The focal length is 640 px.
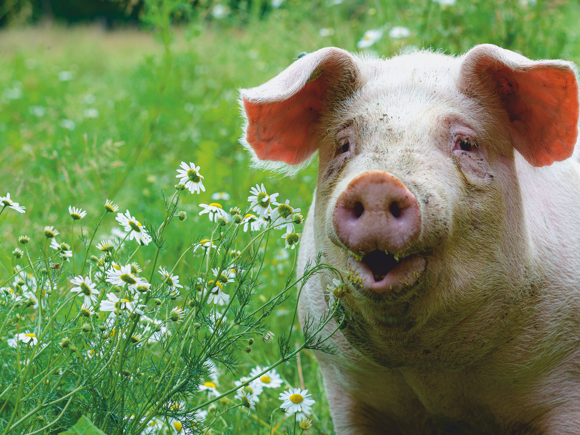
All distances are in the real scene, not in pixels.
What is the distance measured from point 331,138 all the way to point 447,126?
46 cm

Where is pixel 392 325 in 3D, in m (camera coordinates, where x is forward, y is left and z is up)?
(2.07, -0.33, -0.35)

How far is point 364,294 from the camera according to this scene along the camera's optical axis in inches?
76.2

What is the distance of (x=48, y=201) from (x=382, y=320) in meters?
3.07

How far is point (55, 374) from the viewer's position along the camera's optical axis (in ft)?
7.41

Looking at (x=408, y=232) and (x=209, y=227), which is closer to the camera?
(x=408, y=232)

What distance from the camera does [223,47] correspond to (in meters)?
8.25

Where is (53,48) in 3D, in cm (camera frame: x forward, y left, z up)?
(1305, 481, 345)

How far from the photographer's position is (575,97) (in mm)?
2183

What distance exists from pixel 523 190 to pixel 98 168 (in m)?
2.71

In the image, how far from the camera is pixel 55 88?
833 centimetres

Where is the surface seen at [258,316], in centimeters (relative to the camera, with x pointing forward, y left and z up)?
(346, 17, -53)

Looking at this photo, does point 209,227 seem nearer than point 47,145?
Yes

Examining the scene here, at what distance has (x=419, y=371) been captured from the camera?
2356mm

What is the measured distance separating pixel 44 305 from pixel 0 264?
0.66 metres

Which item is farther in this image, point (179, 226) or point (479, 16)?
point (479, 16)

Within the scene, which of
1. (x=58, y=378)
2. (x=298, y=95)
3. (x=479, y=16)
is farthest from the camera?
(x=479, y=16)

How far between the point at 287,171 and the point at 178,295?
0.93 meters

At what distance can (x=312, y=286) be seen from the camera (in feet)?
9.00

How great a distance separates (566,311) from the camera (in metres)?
2.42

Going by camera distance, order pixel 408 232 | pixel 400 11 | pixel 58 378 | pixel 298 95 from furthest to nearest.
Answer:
1. pixel 400 11
2. pixel 298 95
3. pixel 58 378
4. pixel 408 232

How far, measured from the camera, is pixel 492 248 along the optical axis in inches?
84.5

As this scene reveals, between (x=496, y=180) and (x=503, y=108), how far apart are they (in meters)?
0.32
